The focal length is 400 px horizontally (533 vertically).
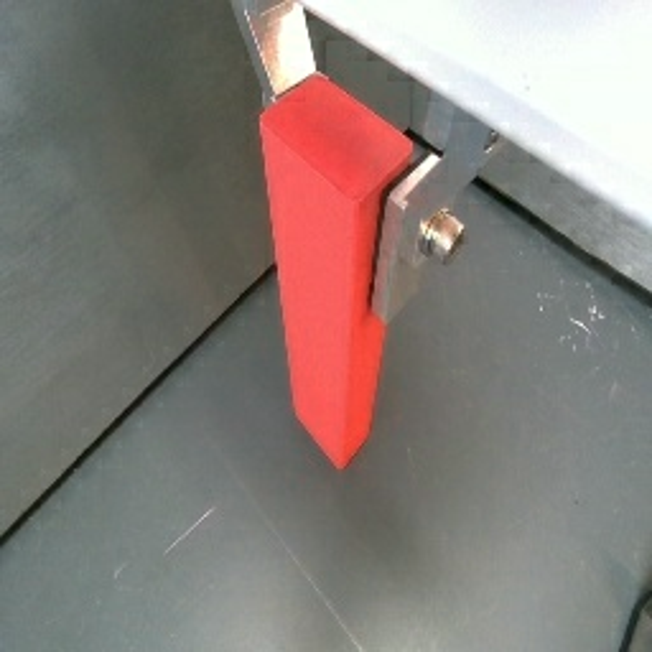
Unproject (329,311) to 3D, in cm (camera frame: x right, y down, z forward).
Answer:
(0.4, -0.5, 15.2)

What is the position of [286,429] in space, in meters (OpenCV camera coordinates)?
(-0.019, 0.045, 0.237)

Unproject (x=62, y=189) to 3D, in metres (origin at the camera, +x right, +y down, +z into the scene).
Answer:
(-0.137, -0.056, 0.212)

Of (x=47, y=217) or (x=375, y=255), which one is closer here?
(x=375, y=255)

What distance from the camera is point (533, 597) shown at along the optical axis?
19.7 centimetres

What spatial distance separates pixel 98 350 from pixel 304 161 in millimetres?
168

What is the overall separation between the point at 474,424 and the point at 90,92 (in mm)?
259

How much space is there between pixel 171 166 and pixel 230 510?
15.6 centimetres

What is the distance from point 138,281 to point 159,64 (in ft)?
0.318

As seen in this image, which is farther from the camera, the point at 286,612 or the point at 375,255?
the point at 286,612

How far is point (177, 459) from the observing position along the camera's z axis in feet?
0.754

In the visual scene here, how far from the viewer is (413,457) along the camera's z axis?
0.749ft

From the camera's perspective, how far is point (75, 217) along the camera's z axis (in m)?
0.216

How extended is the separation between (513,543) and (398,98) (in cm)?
26.4

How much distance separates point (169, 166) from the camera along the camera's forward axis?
0.790 ft

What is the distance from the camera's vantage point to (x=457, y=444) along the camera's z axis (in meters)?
0.231

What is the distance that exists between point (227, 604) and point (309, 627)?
1.63 inches

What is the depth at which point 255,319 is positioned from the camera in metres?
0.270

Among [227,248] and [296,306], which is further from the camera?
[227,248]

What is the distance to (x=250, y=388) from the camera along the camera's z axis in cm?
24.9

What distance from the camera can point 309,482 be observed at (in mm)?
223

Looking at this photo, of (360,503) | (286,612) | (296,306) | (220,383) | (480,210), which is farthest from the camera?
(480,210)

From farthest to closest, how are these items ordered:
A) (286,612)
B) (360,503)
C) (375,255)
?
1. (360,503)
2. (286,612)
3. (375,255)
